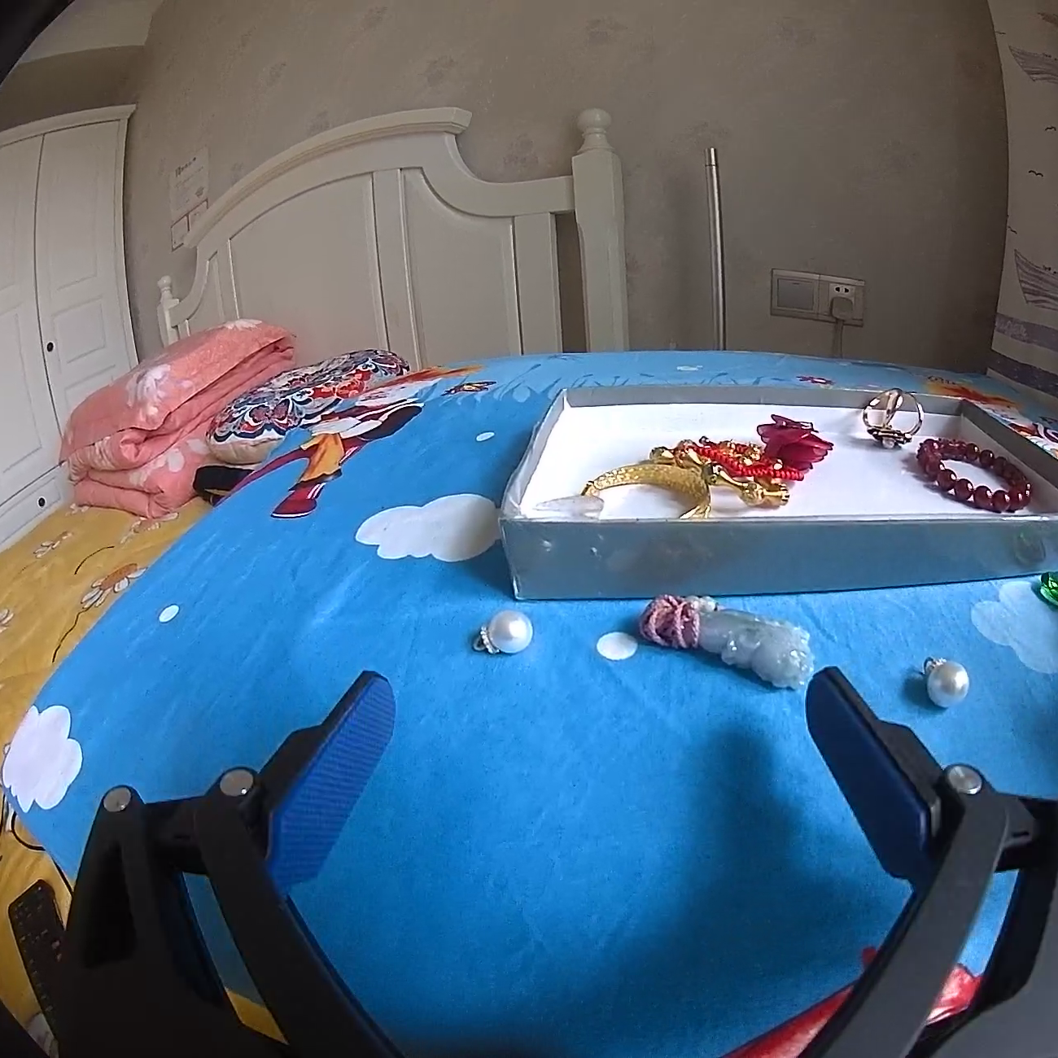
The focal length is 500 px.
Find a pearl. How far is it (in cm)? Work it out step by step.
Pixel: (509, 630)
Opposite edges: (480, 630), (532, 632)
Size in pixels = sqrt((532 - 480)^2 + (632 - 630)^2) = 52 px
Real size: about 1.7 cm
Distance = focal length * real size / size in pixels = 500 * 1.7 / 52 = 16.3 cm
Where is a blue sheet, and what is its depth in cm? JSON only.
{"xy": [582, 854], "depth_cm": 9.6}
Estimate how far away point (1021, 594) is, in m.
0.153
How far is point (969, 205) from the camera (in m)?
0.571
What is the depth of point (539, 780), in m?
0.114
